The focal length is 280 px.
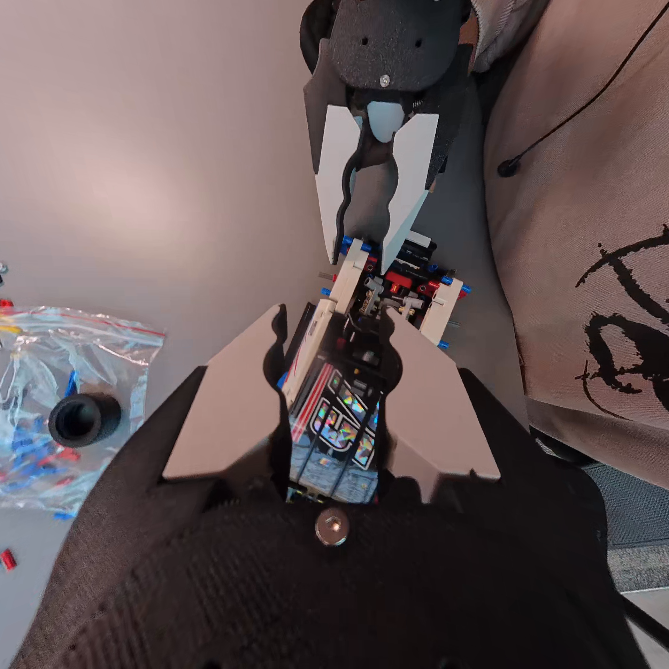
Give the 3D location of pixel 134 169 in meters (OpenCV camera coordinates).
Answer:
(-0.194, -0.160, 0.272)

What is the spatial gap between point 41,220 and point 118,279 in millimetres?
95

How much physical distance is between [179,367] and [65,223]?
0.579ft

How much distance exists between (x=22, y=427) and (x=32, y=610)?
14.8cm

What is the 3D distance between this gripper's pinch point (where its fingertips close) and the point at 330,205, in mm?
93

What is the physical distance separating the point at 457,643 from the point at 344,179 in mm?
218

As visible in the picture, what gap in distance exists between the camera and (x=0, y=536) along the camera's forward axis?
235mm

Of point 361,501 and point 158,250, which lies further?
point 158,250

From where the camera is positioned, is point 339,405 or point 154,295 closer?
point 339,405

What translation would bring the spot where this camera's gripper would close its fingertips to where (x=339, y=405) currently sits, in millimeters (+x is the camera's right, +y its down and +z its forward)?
(3, 61, 31)

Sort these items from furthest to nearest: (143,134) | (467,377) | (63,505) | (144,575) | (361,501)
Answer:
(143,134) > (63,505) > (361,501) > (467,377) > (144,575)

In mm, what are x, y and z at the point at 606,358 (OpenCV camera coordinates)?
(182, 16, 187)

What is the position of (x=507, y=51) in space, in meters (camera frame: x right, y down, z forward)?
(0.161, -0.263, 0.261)

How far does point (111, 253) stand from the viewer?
0.263 metres

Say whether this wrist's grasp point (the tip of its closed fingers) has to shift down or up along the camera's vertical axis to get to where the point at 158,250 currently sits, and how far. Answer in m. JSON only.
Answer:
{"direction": "up", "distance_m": 0.065}

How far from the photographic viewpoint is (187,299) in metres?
0.261

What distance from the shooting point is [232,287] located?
26.3 cm

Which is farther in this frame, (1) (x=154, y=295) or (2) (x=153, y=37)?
(2) (x=153, y=37)

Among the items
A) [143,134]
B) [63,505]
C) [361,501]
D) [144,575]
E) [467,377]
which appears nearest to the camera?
[144,575]

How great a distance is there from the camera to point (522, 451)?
0.068 m

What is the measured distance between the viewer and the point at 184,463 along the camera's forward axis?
0.210 ft

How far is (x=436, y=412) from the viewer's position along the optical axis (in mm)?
77

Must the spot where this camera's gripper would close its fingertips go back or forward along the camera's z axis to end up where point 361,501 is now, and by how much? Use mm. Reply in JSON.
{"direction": "forward", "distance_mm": 31}

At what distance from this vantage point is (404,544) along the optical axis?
1.88 inches

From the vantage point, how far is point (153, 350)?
0.255 metres

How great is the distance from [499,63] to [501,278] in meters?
0.216

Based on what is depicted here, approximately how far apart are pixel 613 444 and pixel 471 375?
0.710ft
